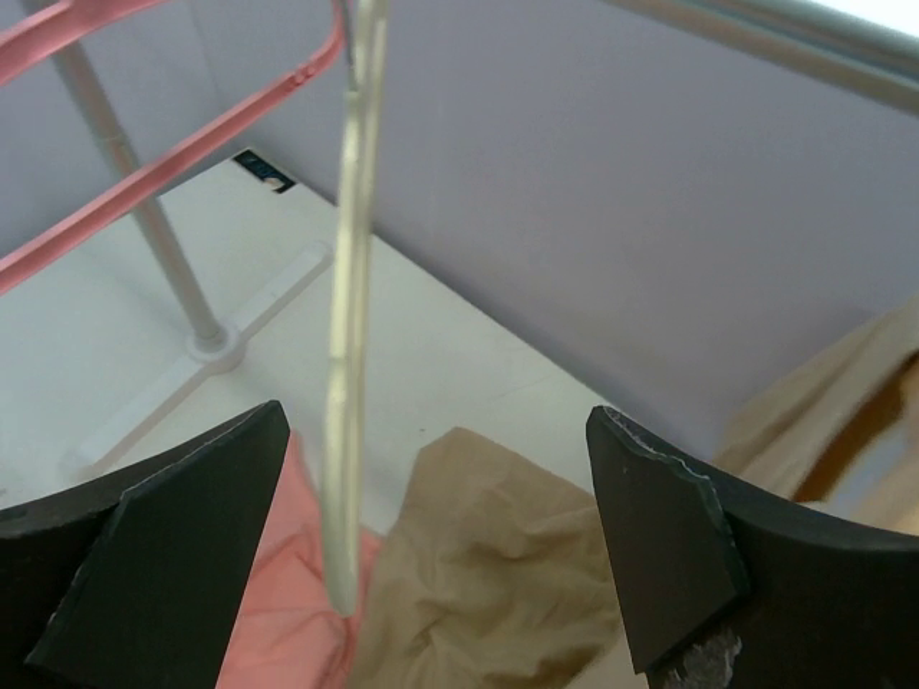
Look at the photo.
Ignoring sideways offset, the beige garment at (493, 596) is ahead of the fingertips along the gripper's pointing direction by seven centimetres.
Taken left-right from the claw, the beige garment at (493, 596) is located four centimetres right.
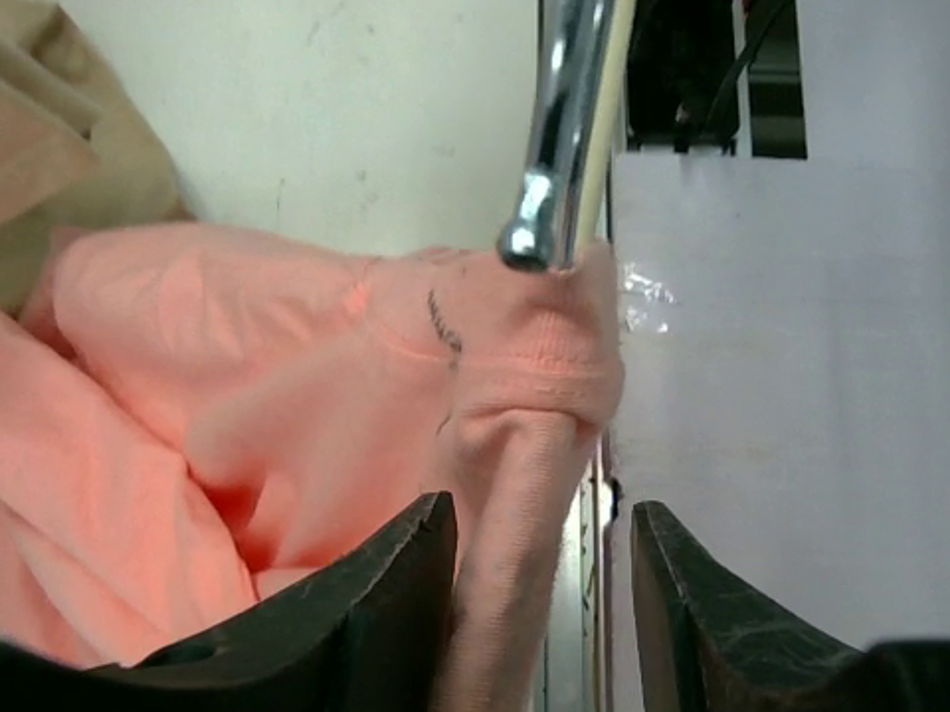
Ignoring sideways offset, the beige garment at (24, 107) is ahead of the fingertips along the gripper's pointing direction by twenty-one centimetres.
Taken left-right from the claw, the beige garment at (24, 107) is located twenty-one centimetres left.
